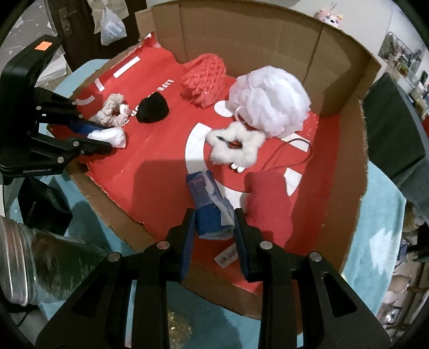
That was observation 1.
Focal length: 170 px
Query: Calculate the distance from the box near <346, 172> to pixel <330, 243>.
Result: 2.6 inches
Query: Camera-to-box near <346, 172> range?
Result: 4.5 inches
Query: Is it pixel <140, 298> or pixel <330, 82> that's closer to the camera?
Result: Pixel <140, 298>
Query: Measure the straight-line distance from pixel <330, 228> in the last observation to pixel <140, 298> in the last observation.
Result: 5.2 inches
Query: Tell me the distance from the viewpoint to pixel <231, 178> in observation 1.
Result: 6.6 inches
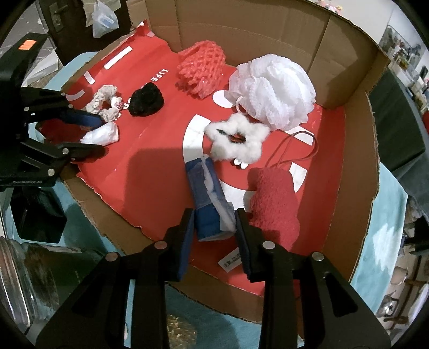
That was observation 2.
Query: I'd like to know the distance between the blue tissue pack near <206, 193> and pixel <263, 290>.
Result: 3.9 inches
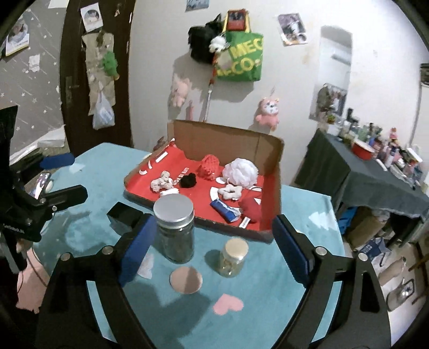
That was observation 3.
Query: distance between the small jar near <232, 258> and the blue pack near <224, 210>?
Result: 6.1 inches
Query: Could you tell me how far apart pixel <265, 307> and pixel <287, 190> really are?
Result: 14.0 inches
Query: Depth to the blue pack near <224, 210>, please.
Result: 14.2 inches
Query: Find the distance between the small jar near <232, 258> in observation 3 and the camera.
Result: 8.2 inches
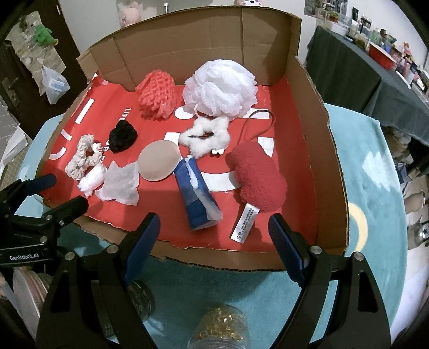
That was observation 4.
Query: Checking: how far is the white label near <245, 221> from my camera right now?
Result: 5.5 inches
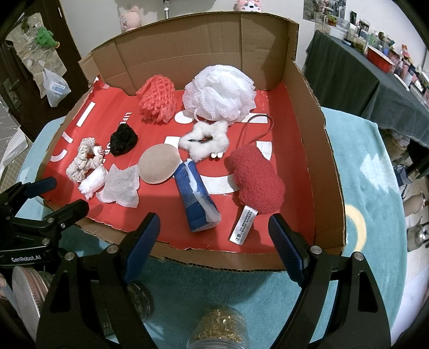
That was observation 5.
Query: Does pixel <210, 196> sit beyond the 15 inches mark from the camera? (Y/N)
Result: N
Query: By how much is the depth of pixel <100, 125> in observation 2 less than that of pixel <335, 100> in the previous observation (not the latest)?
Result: 16.7 inches
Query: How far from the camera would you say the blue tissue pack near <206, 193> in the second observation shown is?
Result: 5.0 inches
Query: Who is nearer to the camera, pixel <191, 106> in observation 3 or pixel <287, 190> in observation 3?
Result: Pixel <287, 190> in observation 3
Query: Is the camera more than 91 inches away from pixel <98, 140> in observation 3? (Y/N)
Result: N
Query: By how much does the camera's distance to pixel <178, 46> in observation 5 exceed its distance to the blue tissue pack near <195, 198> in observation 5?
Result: 1.9 inches
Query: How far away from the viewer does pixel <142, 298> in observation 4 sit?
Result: 4.6 inches
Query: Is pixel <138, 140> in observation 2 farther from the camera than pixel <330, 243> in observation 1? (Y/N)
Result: Y
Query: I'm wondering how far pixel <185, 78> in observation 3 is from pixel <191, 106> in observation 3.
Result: 10.1 inches
